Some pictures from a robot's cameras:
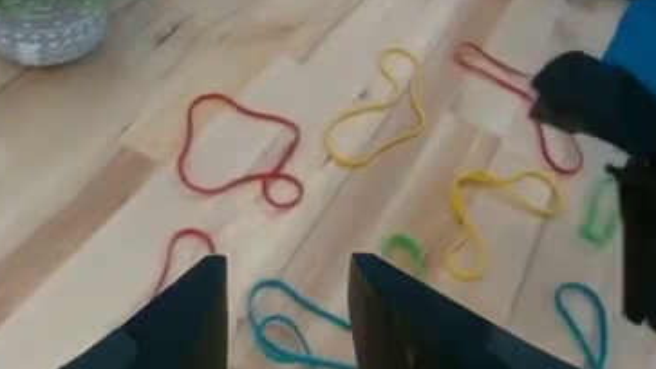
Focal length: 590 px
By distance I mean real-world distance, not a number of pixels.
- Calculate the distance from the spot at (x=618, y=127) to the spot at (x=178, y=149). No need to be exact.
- About 242 mm apart.
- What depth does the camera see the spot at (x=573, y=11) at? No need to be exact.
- 601 mm or so.
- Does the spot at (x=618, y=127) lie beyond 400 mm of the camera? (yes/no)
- no
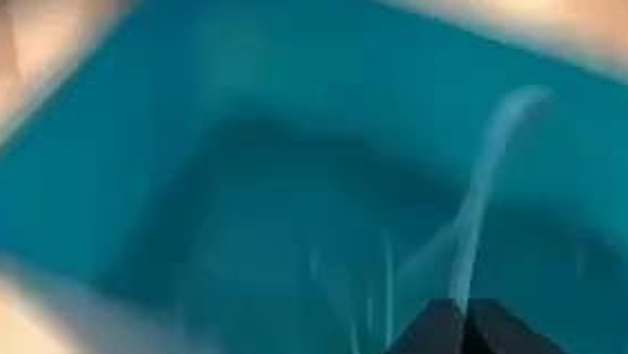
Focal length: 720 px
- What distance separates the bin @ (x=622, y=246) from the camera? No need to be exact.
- Maybe 235 mm.
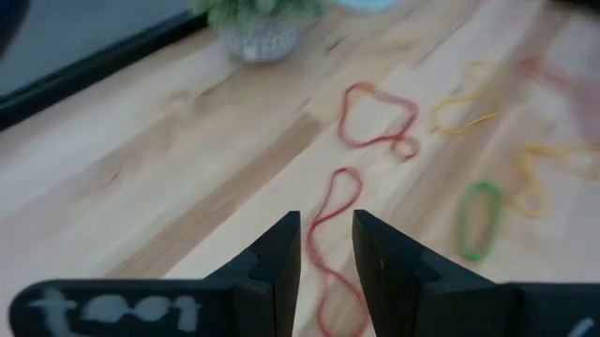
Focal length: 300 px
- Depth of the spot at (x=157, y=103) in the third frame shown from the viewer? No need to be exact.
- Around 314 mm.
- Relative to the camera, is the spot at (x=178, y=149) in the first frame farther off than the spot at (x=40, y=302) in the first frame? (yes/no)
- yes
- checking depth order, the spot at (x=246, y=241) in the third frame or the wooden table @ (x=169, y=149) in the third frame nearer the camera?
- The spot at (x=246, y=241) in the third frame, by the look of it.
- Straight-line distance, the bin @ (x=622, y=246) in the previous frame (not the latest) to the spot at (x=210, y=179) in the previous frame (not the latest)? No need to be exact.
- About 143 mm, straight-line.
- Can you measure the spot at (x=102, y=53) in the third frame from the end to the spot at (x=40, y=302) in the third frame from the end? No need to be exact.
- My estimate is 206 mm.
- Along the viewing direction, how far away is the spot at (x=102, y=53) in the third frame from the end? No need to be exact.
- Roughly 413 mm.
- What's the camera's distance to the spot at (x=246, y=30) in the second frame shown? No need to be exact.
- Close to 246 mm.
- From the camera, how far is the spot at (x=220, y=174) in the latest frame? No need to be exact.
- It's 270 mm away.
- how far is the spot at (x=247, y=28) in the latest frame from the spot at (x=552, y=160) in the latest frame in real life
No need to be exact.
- About 329 mm.
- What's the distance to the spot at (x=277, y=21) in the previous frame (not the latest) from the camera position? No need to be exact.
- The camera is 241 mm from the spot at (x=277, y=21) in the previous frame (not the latest).
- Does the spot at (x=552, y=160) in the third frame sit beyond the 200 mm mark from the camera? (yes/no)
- yes
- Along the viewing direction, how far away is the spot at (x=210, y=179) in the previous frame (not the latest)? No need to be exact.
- Roughly 254 mm from the viewpoint.
